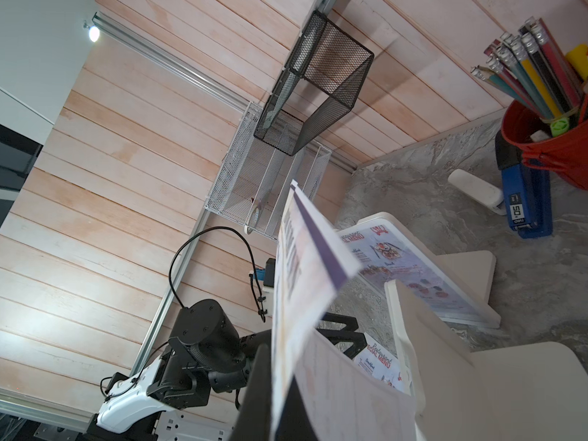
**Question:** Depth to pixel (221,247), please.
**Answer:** Depth: 83.1 cm.

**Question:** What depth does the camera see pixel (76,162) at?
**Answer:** Pixel (76,162) sits about 69.5 cm away.

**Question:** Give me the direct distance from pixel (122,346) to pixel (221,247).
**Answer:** Roughly 41.0 cm.

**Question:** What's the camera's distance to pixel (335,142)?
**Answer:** 86.9 cm from the camera.

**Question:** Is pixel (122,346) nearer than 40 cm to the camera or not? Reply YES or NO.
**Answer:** NO.

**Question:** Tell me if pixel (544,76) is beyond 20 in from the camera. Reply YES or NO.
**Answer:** NO.

